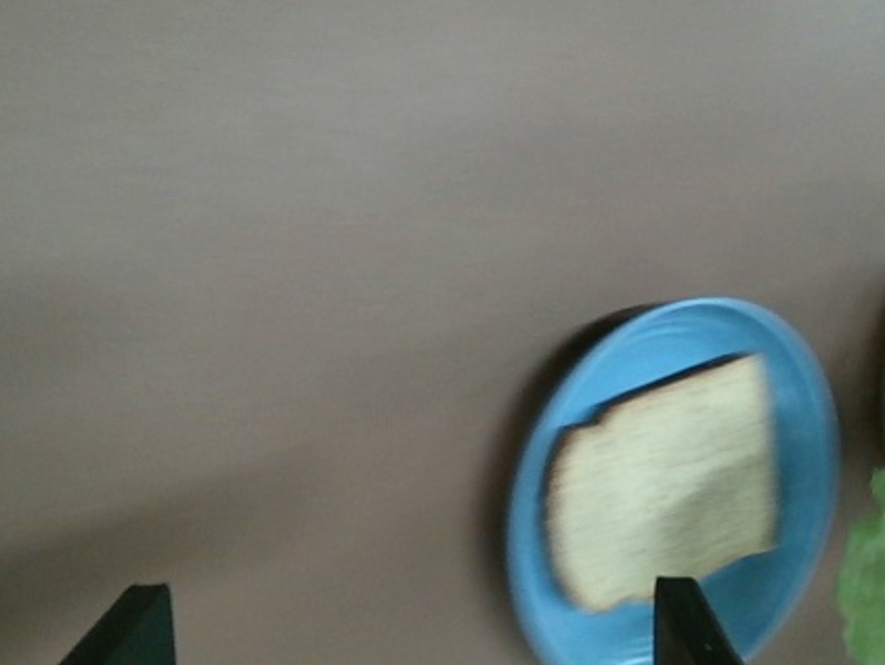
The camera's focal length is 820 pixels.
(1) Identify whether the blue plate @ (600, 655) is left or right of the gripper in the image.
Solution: Right.
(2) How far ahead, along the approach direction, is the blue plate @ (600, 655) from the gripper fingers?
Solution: About 213 millimeters.
